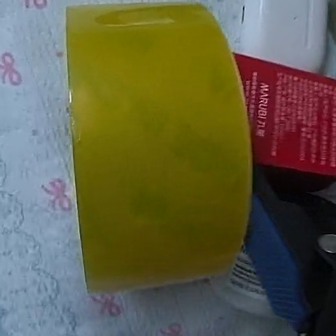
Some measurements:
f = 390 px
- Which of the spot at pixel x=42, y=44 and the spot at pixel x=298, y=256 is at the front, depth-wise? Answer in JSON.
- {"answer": "spot at pixel x=298, y=256"}
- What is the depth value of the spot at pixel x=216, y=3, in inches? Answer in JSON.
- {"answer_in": 6.5}
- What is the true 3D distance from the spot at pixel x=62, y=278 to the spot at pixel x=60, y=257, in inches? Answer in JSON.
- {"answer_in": 0.4}
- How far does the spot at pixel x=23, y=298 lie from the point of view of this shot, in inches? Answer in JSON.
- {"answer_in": 6.8}
